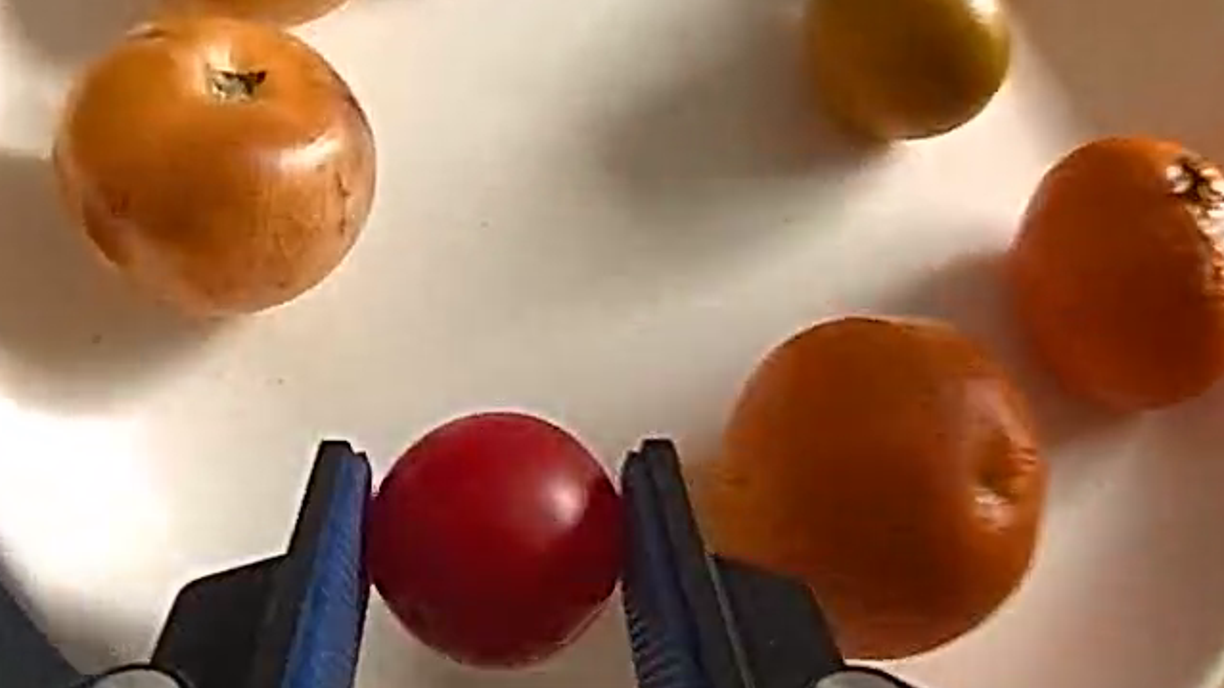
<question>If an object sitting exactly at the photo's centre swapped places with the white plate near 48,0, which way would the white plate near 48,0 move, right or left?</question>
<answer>right</answer>
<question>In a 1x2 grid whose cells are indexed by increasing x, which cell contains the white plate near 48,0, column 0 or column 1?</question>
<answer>column 0</answer>
